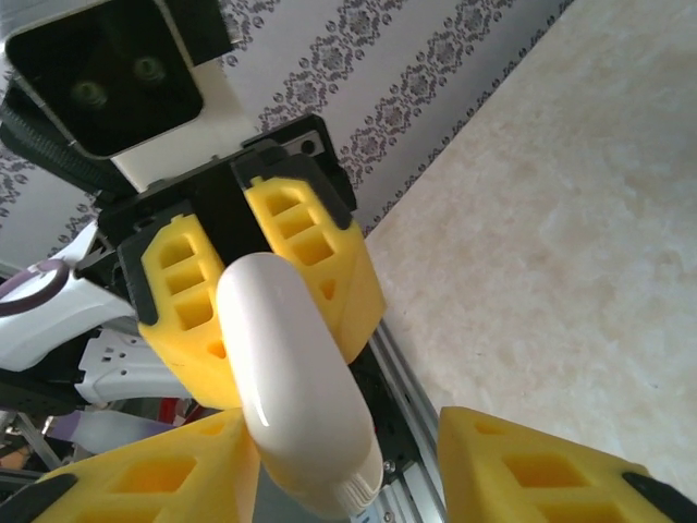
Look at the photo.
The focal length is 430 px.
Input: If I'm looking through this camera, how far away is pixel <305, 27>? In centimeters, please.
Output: ~57.9 centimeters.
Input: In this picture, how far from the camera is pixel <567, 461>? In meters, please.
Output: ~0.068 meters.
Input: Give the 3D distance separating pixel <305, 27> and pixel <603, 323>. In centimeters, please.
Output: ~51.3 centimeters.
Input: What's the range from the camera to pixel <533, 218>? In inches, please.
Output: ~19.2 inches.
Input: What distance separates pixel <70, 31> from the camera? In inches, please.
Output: ~4.3 inches.
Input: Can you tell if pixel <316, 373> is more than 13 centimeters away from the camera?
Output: No.
